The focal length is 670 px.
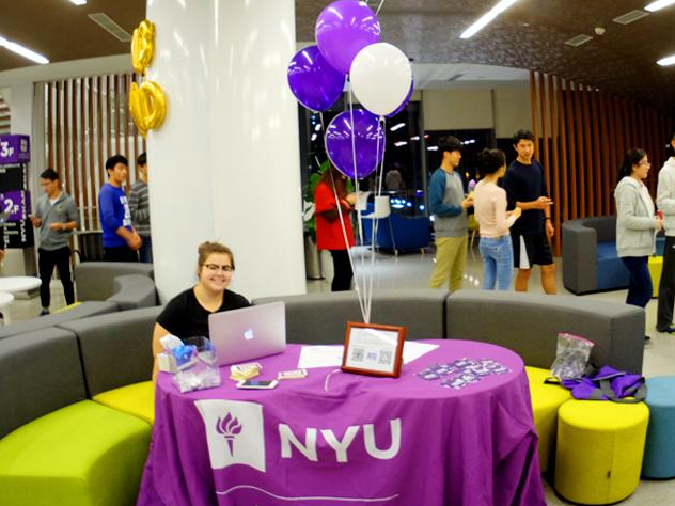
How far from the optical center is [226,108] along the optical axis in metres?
4.14

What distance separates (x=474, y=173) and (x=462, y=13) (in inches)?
249

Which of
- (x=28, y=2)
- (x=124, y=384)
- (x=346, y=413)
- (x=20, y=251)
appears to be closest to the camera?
(x=346, y=413)

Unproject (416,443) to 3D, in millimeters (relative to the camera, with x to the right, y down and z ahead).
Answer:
(265, 641, 2251)

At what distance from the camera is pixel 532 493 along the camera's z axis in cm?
248

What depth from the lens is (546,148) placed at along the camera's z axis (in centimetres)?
1079

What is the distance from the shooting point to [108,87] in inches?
419

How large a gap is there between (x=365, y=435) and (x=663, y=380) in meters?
1.63

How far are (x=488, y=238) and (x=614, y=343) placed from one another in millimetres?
1648

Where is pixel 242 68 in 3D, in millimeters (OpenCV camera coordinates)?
(-566, -1107, 4073)

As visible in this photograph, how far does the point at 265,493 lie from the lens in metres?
2.44

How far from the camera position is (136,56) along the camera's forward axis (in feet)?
14.6

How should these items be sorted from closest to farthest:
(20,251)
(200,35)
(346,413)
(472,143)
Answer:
(346,413)
(200,35)
(20,251)
(472,143)

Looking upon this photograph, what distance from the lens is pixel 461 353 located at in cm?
273

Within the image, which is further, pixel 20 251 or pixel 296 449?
pixel 20 251

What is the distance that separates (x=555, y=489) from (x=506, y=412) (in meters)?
0.77

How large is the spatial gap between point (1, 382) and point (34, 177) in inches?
351

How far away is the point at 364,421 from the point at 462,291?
1650 millimetres

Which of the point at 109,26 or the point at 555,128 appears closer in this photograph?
the point at 109,26

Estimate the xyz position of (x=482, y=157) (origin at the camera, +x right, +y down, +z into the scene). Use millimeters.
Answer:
(991, -654, 4564)

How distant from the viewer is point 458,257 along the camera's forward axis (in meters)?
4.90

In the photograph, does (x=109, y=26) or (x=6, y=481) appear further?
(x=109, y=26)

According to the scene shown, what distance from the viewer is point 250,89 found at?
4.07 metres
